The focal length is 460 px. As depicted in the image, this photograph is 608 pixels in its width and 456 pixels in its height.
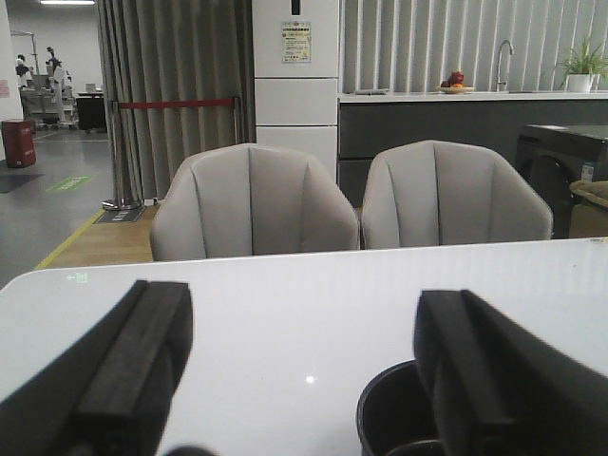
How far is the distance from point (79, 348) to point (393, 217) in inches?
45.08

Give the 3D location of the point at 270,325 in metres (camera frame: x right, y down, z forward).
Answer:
(-0.049, 0.167, 0.655)

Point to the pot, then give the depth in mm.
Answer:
(385, 418), 416 mm

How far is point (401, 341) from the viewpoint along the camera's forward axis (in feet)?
2.014

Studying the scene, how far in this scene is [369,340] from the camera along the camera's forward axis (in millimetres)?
617

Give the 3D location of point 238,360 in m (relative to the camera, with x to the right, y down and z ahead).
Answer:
(-0.081, 0.188, 0.573)

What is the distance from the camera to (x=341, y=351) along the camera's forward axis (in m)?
0.590

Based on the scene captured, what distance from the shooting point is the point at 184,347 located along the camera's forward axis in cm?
10.7

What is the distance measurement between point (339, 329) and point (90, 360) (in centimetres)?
58.7

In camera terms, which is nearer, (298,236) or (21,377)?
(21,377)

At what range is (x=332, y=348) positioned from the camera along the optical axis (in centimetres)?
60.0

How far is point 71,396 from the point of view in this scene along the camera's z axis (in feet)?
0.235

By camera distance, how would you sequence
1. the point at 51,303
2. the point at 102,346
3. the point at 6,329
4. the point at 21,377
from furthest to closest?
the point at 51,303, the point at 6,329, the point at 21,377, the point at 102,346

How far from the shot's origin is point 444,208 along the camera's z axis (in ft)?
4.114

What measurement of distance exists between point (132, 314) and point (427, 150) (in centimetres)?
124.7

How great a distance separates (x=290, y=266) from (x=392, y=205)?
17.50 inches

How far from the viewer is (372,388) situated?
38.9 cm

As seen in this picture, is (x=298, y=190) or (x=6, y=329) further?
(x=298, y=190)
